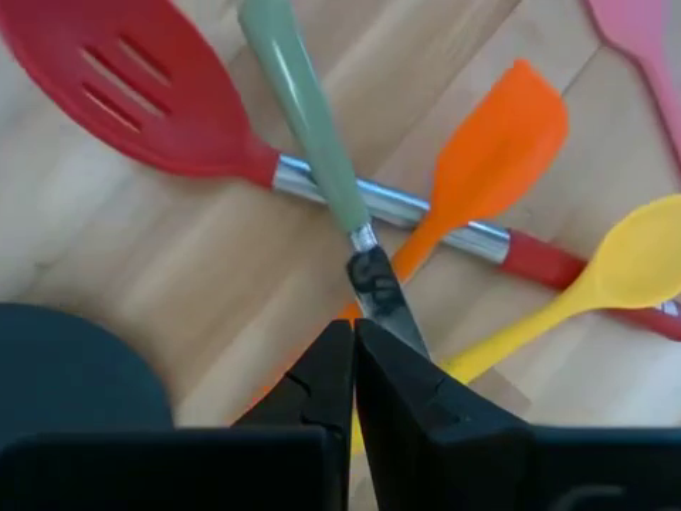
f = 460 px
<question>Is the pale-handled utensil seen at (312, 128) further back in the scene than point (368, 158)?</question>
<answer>no</answer>
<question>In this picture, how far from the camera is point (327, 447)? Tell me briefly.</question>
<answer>About 3.5 cm.</answer>
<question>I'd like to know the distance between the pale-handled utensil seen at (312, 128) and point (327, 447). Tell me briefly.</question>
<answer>roughly 15.6 cm</answer>
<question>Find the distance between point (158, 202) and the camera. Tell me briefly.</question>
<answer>18.7 cm or so.</answer>
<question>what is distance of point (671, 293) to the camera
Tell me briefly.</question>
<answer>I'd say 21.1 cm.</answer>
